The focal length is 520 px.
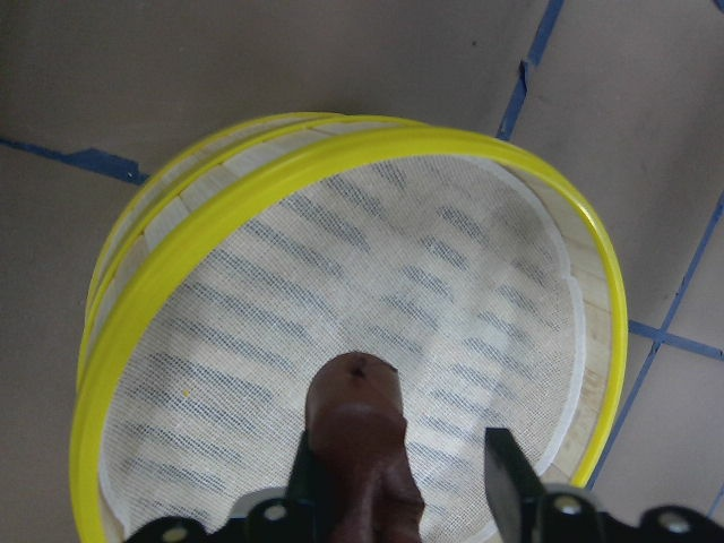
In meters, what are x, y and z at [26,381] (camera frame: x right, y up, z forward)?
(-0.161, -0.052, 0.249)

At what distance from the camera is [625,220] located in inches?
15.19

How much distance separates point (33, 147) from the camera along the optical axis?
0.222 metres

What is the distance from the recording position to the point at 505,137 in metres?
0.320

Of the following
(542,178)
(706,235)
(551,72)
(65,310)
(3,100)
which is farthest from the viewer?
(706,235)

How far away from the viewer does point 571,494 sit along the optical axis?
115 mm

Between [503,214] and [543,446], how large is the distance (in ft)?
0.402

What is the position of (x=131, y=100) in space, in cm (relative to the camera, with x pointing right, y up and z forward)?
(-10.3, 7.7, 23.2)

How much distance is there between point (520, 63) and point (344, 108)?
11.5 cm

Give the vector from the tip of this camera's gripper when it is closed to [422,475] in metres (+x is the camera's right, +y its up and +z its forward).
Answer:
(0.015, -0.040, 0.092)

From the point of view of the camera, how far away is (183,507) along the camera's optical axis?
20.1cm

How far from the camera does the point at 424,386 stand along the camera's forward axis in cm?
23.7

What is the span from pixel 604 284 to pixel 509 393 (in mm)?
73

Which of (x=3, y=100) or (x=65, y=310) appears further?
(x=65, y=310)

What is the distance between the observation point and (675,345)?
46.1 centimetres

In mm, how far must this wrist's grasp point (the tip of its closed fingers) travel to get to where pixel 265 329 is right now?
71

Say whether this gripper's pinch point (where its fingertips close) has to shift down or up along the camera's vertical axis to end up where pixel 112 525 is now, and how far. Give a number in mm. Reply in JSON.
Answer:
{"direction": "down", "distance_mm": 26}

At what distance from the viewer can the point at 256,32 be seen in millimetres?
244

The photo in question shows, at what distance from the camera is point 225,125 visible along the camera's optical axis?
0.251 meters

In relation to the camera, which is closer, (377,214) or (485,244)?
(377,214)

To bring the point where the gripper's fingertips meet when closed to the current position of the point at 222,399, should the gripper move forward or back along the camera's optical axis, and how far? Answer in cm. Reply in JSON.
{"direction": "forward", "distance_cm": 3.6}

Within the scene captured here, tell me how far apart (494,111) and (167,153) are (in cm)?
18.6

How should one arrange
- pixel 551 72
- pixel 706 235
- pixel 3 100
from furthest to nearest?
pixel 706 235, pixel 551 72, pixel 3 100

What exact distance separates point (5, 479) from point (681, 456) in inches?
22.33

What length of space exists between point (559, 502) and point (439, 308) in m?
0.120

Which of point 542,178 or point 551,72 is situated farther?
point 551,72

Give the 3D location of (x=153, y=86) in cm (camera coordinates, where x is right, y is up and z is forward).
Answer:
(-9.4, 8.3, 23.3)
